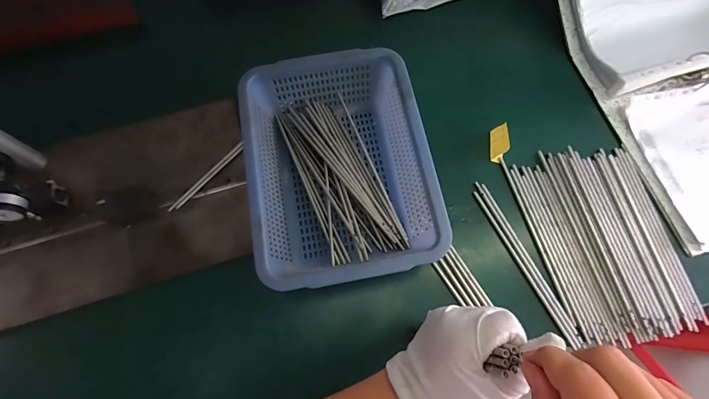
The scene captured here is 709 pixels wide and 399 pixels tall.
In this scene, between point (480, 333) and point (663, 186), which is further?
point (663, 186)

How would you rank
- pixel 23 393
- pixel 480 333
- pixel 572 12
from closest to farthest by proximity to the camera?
1. pixel 480 333
2. pixel 23 393
3. pixel 572 12

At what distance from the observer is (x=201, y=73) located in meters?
0.929

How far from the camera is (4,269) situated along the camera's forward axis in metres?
0.439

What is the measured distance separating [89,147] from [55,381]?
0.316 meters

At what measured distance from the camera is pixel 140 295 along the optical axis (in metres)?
0.467

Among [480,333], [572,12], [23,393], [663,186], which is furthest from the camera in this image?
[572,12]

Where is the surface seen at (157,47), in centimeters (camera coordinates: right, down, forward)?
(-41.7, -32.1, 74.7)

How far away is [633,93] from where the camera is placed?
1.827 ft

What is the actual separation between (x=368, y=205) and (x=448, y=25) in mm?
453

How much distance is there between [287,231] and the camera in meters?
0.487

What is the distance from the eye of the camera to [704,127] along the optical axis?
1.751 feet

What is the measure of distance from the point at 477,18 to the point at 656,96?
1.103 feet

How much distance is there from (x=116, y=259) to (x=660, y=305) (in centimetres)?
71.3

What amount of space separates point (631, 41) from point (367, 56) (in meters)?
0.433

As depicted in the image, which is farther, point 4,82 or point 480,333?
point 4,82

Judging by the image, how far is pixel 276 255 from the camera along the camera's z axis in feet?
1.423

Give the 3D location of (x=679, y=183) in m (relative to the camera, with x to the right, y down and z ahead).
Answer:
(0.470, -0.024, 0.510)

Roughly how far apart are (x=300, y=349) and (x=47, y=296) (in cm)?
32.9

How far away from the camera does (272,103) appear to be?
521mm

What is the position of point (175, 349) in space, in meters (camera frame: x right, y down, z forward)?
(-0.241, 0.202, 0.475)

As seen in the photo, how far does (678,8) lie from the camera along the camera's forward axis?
56.4 cm
